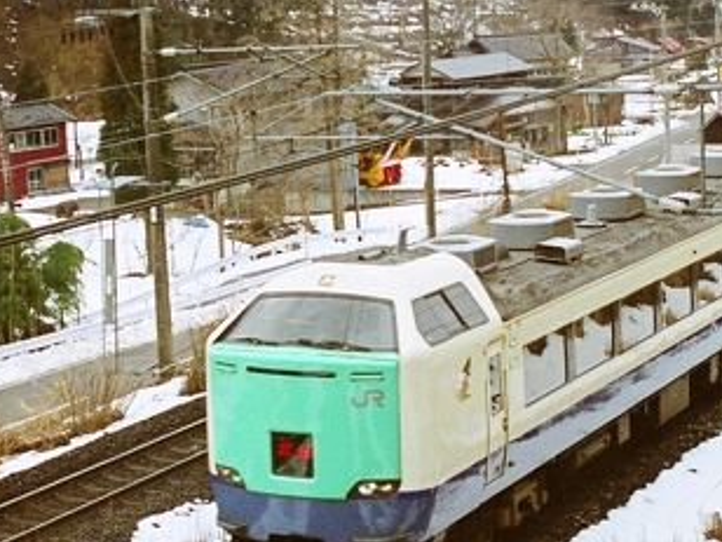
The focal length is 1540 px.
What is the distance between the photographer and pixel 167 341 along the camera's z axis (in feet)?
77.5

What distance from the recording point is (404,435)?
11131 mm

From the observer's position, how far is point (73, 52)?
79.0m

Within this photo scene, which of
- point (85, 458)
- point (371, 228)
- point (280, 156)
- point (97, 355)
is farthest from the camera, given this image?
point (280, 156)

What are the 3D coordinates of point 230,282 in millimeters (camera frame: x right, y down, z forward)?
(-3168, 288, 37730)

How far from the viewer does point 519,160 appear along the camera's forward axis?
63.5 meters

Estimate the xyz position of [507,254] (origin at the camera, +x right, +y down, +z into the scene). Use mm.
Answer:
(1409, -158, 14720)

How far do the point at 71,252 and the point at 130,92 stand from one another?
439 inches

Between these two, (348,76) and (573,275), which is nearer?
(573,275)

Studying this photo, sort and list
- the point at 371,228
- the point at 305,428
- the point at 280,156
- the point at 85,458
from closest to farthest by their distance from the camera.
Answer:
the point at 305,428
the point at 85,458
the point at 371,228
the point at 280,156

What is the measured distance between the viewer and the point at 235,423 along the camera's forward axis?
11701 mm

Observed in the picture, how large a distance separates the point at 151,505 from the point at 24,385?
40.3 ft

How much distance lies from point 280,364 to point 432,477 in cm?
140

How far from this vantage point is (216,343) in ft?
39.2

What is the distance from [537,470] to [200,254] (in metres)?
34.5

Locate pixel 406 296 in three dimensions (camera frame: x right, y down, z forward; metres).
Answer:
(0.34, 0.19, 11.53)

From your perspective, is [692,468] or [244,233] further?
[244,233]

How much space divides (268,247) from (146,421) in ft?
72.6

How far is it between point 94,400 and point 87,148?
154 feet

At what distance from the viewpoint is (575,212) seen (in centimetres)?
1695

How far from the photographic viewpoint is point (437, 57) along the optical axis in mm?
72061

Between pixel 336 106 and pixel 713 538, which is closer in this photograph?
pixel 713 538

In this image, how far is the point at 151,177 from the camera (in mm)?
21927
